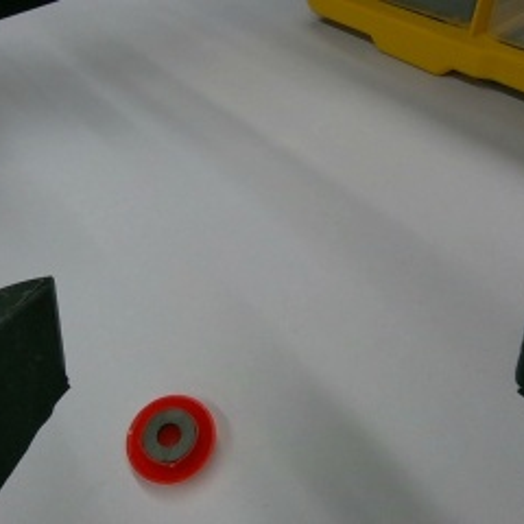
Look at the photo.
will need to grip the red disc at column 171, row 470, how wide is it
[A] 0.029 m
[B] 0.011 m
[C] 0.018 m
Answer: A
